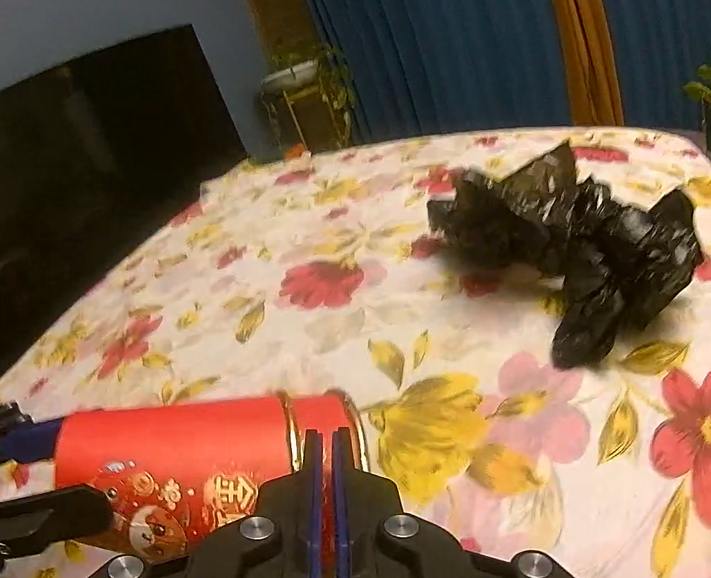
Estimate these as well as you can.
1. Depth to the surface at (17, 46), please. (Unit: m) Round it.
about 0.90m
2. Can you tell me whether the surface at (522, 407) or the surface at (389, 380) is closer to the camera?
the surface at (522, 407)
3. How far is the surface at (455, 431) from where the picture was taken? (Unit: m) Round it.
about 0.19m
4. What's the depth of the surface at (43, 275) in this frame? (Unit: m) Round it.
about 1.00m
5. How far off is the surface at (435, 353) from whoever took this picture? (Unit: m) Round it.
about 0.24m
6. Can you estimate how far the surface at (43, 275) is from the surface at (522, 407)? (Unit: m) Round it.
about 1.28m
